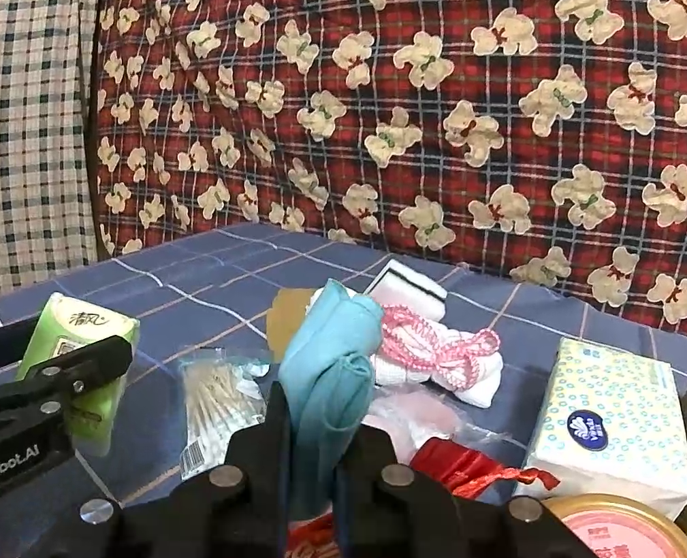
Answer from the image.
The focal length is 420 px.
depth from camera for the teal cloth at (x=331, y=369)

9.6 cm.

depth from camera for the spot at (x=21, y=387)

10.8 cm.

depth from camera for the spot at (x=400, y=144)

50.0 cm.

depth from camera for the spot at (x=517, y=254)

47.2 cm.

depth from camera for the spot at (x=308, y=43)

51.0 cm.

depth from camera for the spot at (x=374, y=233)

57.9 cm.

